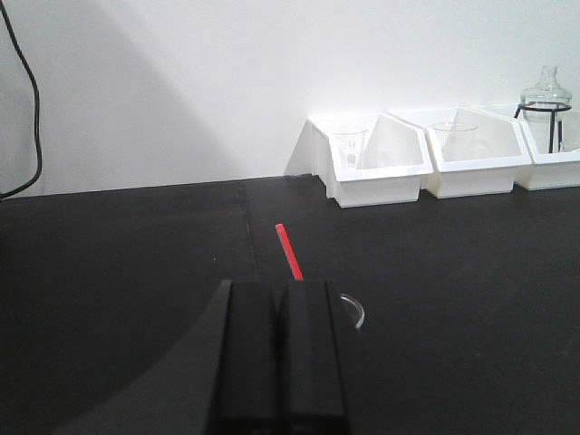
Query: Which object has the greater depth, pixel 82,92 or pixel 507,268? Answer in a sentence.
Result: Pixel 82,92, it's more distant.
Query: From the camera, how far is the red spoon at 289,249, in cm? Tell me briefly.
Result: Maybe 50.5 centimetres.
Query: Determine whether pixel 456,33 or pixel 521,158 is closer to the camera. Answer in a sentence.
Result: I'd say pixel 521,158.
Query: Depth estimate for pixel 101,106, please. Answer in cm. Answer in a sentence.
Result: The camera is 81.5 centimetres from pixel 101,106.
Query: Camera distance of pixel 63,281, in cm? Tell me briefly.
Result: Somewhere near 53.6 centimetres.
Query: Is pixel 564,262 nearer than 100 centimetres to the camera or not? True or false?
Result: true
